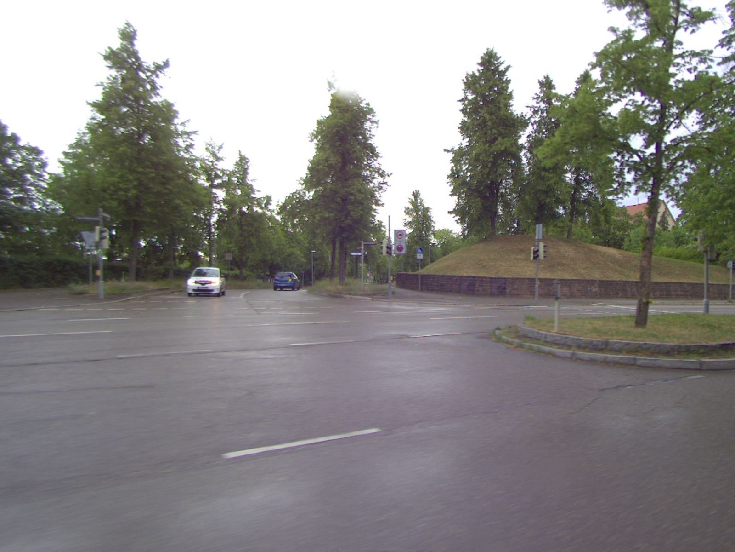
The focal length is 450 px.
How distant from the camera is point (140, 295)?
2137 cm

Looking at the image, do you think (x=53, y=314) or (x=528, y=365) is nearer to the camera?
(x=528, y=365)

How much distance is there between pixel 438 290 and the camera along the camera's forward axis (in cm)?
2917

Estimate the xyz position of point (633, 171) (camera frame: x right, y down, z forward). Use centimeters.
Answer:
(635, -240, 1061)

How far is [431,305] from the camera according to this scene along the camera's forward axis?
20199 mm

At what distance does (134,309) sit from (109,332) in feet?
18.2

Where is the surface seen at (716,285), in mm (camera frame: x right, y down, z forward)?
(27915, 712, 35223)

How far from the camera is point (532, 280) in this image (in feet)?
90.4

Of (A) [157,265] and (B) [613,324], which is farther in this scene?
(A) [157,265]

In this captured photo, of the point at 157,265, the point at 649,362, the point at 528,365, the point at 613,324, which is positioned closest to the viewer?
the point at 528,365

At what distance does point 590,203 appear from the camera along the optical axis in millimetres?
37672

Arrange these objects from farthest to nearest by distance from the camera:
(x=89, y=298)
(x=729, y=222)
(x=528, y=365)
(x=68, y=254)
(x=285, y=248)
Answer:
1. (x=285, y=248)
2. (x=68, y=254)
3. (x=89, y=298)
4. (x=729, y=222)
5. (x=528, y=365)

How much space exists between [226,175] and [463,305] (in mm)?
27806

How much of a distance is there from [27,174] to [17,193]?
4.24 feet

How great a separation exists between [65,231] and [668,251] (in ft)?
171

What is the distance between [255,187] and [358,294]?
87.4 ft

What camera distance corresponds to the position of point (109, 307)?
1520cm

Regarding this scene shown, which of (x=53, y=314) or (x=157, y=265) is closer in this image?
(x=53, y=314)

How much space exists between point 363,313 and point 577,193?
29754mm

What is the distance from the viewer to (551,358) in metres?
8.10

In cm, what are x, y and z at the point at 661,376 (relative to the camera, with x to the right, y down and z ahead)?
(434, 143, 652)

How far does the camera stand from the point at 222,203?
3960 cm

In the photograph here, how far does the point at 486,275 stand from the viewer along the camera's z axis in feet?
91.1
